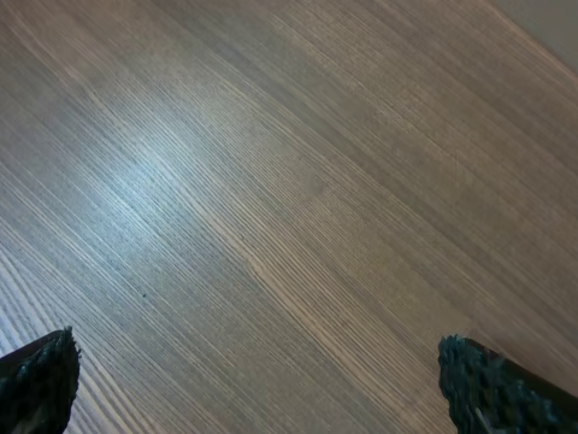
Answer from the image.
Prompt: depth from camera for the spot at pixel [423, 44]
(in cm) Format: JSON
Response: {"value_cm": 40.0}

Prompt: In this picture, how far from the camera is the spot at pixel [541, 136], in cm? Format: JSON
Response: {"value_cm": 39.0}

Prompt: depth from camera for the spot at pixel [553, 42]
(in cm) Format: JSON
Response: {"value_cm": 40.5}

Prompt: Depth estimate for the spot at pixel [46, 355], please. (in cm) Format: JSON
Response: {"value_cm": 8.0}

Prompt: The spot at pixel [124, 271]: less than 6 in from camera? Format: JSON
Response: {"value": false}

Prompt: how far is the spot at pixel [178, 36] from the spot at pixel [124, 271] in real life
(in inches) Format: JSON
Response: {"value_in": 8.7}

